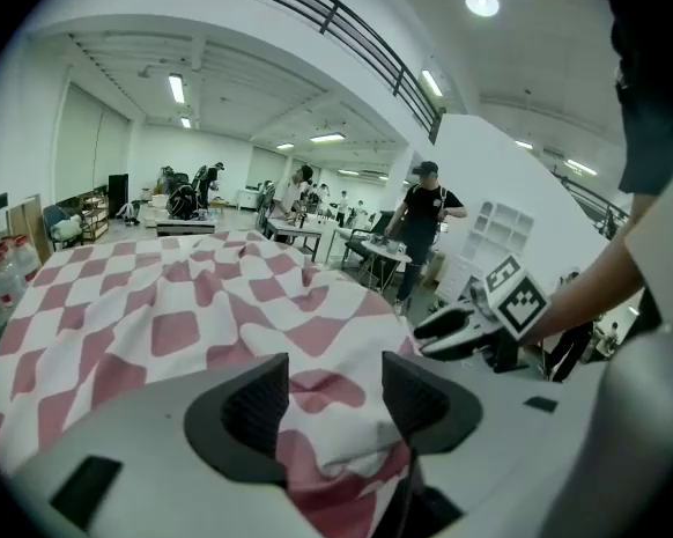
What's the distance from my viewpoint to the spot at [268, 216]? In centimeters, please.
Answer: Roughly 237.8cm.
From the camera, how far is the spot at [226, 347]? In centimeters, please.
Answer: Approximately 20.6cm.
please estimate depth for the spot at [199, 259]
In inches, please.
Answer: Looks like 14.7in.
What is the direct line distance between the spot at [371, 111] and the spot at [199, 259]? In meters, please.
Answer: Close to 2.924m.
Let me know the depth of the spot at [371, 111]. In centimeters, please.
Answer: 200.0cm from the camera.
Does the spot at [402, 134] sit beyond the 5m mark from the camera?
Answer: No
